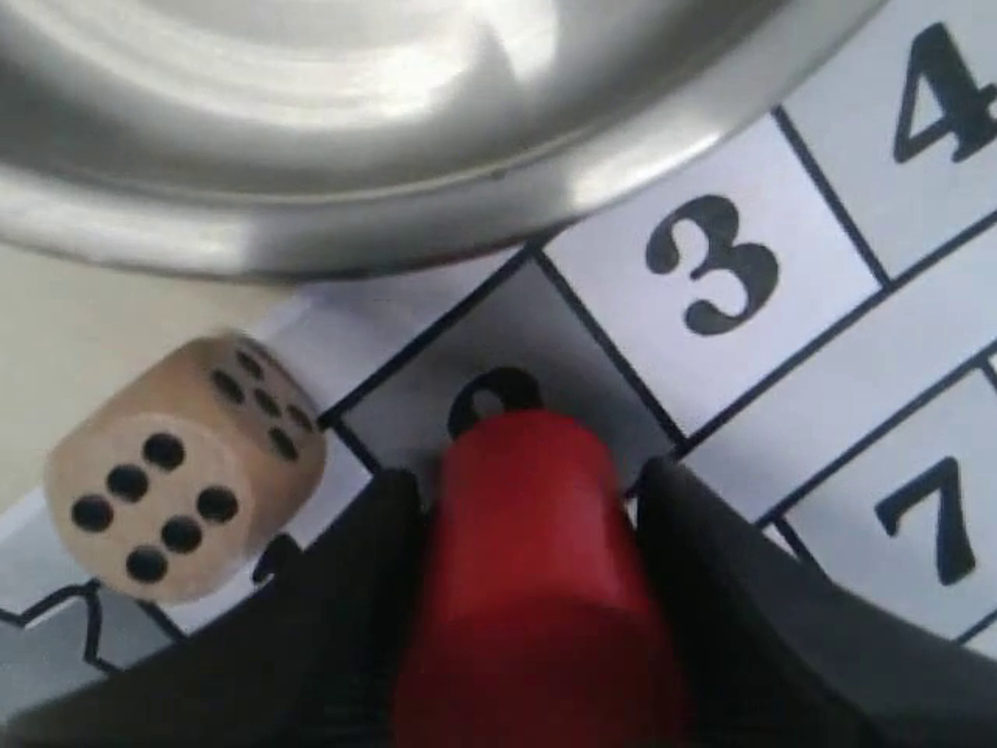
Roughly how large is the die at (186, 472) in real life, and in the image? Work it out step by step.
Real size ≈ 4.1 cm
Edges: (81, 565), (292, 380)
Size in pixels = √((292 - 81)² + (565 - 380)²) = 281 px
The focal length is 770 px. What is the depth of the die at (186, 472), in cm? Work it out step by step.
Depth = focal length · real size / size in pixels = 770 · 4.1 / 281 = 11.2 cm
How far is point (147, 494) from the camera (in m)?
0.103
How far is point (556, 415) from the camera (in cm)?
12.5
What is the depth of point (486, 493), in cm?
10.3
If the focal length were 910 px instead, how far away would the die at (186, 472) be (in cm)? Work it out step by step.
Depth = focal length · real size / size in pixels = 910 · 4.1 / 281 = 13.3 cm
